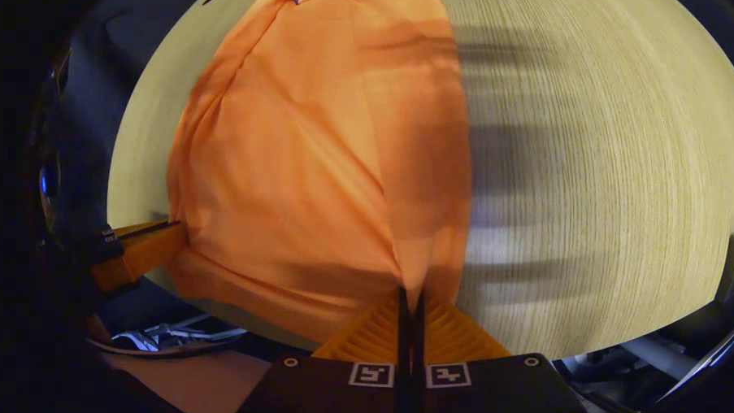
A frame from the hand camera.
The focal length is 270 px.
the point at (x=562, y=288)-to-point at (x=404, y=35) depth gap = 3.1 cm
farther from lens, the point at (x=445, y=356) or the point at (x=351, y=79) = The point at (x=351, y=79)
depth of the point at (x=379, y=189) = 14.8 cm
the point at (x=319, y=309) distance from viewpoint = 16.1 cm
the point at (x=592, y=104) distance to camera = 10.6 cm
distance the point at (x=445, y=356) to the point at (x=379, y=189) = 10.4 cm
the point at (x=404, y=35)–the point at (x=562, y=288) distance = 21.8 cm
